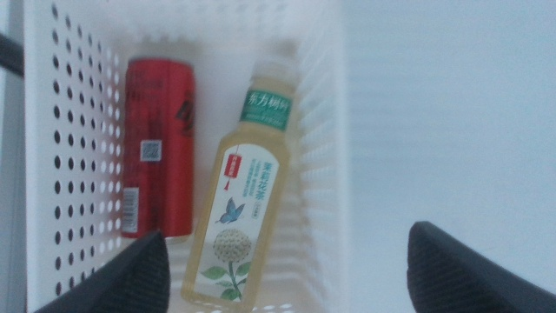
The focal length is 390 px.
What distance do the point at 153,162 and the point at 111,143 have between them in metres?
0.045

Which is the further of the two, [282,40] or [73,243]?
[282,40]

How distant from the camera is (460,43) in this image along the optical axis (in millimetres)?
393

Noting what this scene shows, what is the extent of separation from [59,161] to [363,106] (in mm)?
262

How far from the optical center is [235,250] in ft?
0.927

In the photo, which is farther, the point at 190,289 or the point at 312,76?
the point at 312,76

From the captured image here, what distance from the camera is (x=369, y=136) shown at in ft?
1.239

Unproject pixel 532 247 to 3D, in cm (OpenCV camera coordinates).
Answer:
(24.0, 8.6, 37.1)

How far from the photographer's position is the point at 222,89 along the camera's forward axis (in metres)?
0.356

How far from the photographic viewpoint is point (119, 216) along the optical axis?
32.9 centimetres

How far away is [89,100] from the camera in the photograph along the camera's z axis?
28.3 centimetres

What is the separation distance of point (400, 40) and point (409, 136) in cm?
9.6

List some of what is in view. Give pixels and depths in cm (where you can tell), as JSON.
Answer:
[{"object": "yellow tea bottle", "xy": [246, 196], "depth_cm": 28.6}, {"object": "holey white basket", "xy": [323, 130]}, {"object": "red can", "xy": [159, 143], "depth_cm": 30.4}]

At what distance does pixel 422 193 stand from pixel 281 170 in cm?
15.7

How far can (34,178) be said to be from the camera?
0.711ft

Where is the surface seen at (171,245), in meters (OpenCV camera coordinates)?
(-0.091, 0.077, 0.339)

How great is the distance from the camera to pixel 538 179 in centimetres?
37.9

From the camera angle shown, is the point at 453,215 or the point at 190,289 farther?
the point at 453,215
